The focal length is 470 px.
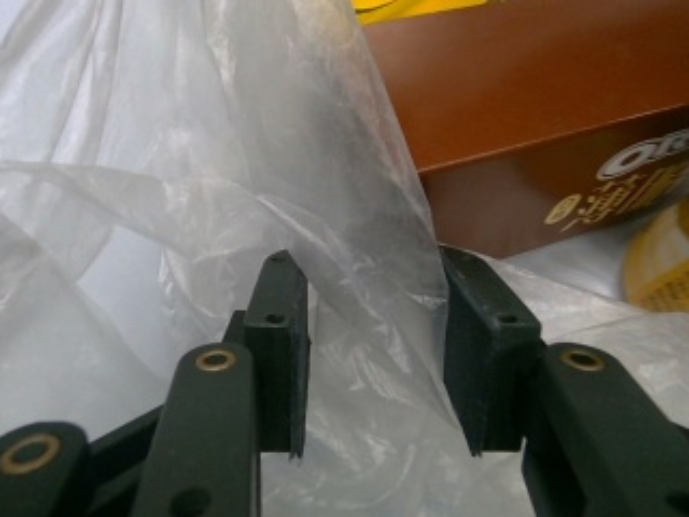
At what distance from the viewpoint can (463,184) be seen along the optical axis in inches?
3.47

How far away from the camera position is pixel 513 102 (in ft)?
0.317

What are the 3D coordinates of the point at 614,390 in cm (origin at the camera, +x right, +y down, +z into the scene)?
(3.6, 1.8, 6.4)

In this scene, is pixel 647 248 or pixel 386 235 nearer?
pixel 386 235

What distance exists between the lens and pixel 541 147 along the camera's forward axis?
104 millimetres

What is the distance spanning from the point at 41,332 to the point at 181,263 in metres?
0.037

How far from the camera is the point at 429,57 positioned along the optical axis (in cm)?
9.8

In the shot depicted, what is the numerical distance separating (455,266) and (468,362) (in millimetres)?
19

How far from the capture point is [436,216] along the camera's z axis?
0.307ft

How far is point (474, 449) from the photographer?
0.082m

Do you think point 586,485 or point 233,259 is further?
point 233,259

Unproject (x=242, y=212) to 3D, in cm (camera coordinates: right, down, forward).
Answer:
(-2.7, -1.2, 12.3)

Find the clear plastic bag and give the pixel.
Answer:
(134, 184)

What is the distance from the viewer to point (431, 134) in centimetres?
8.6

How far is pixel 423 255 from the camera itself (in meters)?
0.090

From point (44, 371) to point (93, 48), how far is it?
141 millimetres

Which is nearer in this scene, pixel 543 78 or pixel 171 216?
pixel 543 78

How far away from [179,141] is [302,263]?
0.084 m
